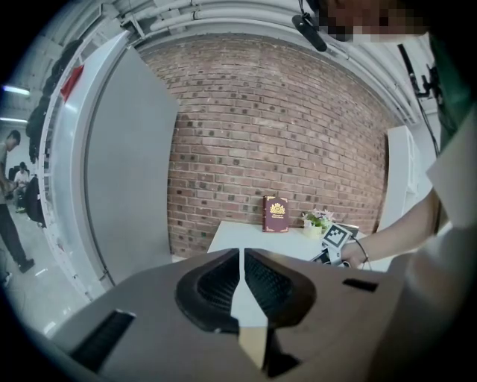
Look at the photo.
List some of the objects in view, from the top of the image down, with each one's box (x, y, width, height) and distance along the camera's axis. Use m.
dark red book: [262, 196, 26, 37], 0.653 m
potted flower plant: [303, 209, 32, 30], 0.604 m

